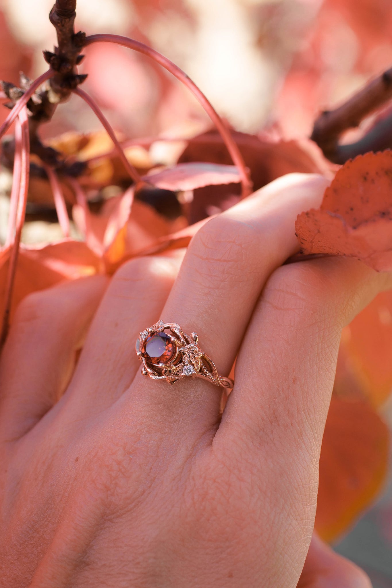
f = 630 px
Seen from the camera, the orange leaf at pixel (x=193, y=176) lies at a depth of 14.0 cm.
Seen from the camera, the ring at pixel (x=175, y=356) lies at a depth of 10.6 cm.
Seen from the camera, the curved stem at pixel (x=194, y=90) lies at a depth of 13.4 cm.
